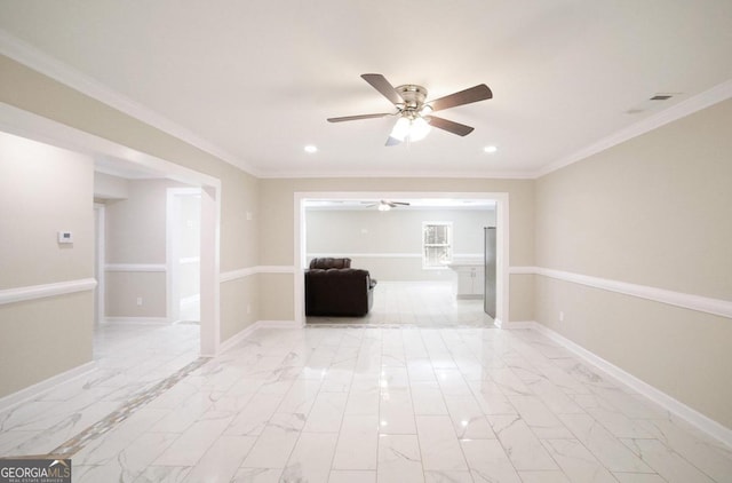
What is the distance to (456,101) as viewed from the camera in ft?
6.24

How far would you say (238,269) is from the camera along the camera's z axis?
439cm

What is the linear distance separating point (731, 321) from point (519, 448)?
1.71 m

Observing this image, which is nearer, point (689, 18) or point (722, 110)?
point (689, 18)

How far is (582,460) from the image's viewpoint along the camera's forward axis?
6.52ft

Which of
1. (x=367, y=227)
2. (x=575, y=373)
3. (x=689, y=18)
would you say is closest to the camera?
(x=689, y=18)

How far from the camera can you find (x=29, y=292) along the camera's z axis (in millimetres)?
2762

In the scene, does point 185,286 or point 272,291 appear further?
point 185,286

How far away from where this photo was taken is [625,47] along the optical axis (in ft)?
5.68

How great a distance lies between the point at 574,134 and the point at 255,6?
3.17 m

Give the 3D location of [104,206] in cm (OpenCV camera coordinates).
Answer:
(-429, -57, 511)

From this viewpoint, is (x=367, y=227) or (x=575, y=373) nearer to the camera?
(x=575, y=373)

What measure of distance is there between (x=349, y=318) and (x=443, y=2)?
494 centimetres

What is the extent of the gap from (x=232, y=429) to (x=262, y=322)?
9.31 ft

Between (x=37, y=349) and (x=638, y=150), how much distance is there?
229 inches

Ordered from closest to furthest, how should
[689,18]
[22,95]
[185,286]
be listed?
[689,18] → [22,95] → [185,286]

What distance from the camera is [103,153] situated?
7.59 feet

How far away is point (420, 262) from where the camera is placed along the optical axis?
32.4ft

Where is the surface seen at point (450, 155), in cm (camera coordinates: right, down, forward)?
(108, -110, 397)

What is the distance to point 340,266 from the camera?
6938 mm

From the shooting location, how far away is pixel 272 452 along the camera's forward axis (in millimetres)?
2059

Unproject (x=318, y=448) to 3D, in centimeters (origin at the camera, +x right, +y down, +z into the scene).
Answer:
(-32, 140, 210)

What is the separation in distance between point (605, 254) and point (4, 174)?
19.2 feet
